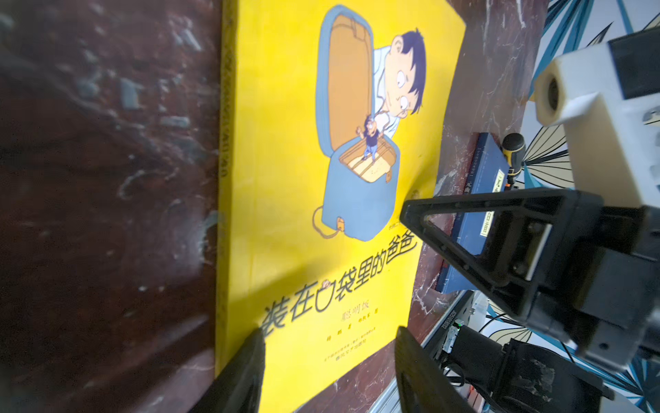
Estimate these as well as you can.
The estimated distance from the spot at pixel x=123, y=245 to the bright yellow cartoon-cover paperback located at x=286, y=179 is six centimetres.
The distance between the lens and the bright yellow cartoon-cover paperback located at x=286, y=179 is nine centimetres.
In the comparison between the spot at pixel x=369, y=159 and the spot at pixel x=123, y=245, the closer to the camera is the spot at pixel x=123, y=245.
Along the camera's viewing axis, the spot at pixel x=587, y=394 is twenty-four centimetres out.
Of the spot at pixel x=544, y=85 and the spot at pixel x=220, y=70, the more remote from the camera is the spot at pixel x=544, y=85.
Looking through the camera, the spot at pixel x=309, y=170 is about ten centimetres away.
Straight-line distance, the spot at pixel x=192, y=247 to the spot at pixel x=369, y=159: nine centimetres.
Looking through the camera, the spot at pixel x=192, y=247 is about eight centimetres away.
